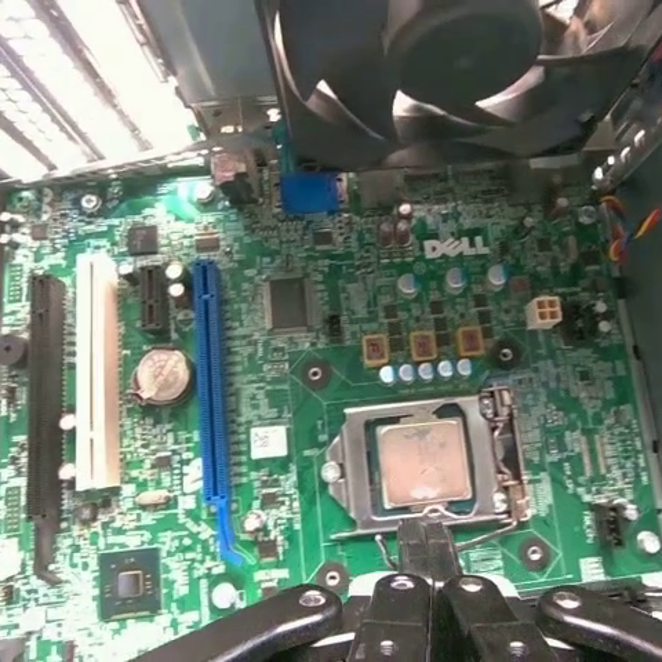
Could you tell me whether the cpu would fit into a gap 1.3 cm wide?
no
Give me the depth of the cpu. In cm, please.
19.9 cm
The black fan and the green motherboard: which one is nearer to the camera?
the black fan
